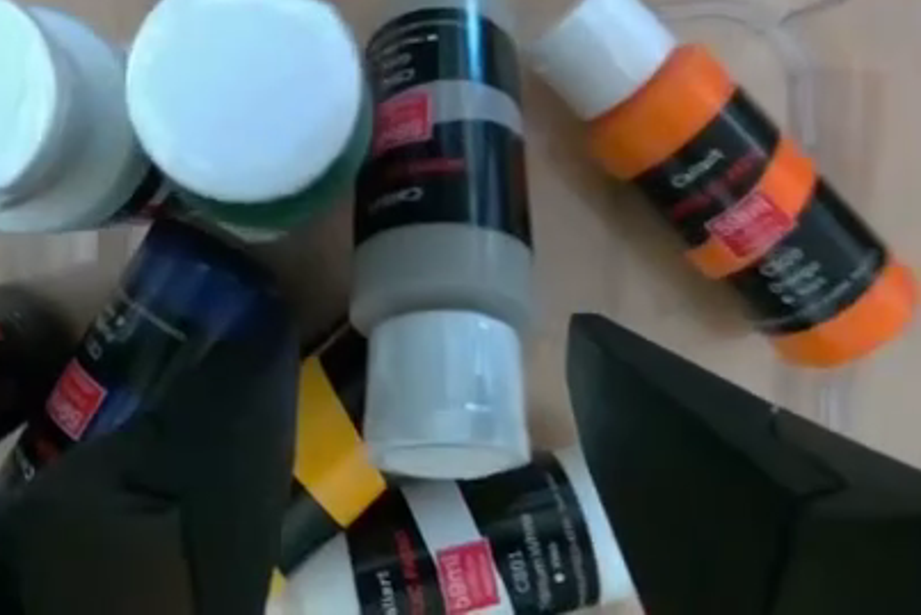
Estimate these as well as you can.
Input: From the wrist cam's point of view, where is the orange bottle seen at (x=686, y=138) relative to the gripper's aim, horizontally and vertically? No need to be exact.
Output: Right by 57 mm; up by 18 mm
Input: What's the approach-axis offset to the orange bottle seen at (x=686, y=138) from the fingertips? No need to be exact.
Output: Approximately 51 mm
